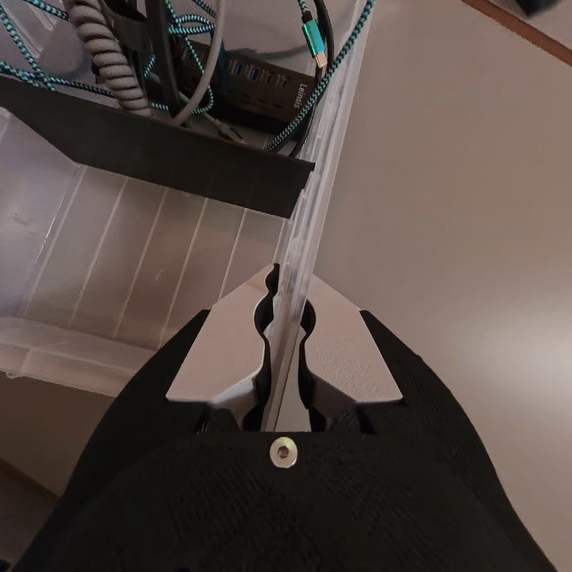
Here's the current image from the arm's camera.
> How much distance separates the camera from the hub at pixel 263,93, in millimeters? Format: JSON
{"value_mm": 187}
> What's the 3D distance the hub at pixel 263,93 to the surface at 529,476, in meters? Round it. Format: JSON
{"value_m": 0.37}
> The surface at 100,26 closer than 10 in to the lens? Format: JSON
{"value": true}
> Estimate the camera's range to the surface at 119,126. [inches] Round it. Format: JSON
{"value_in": 5}
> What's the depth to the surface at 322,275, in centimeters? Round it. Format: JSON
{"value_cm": 21}
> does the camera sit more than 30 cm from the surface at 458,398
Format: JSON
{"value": false}
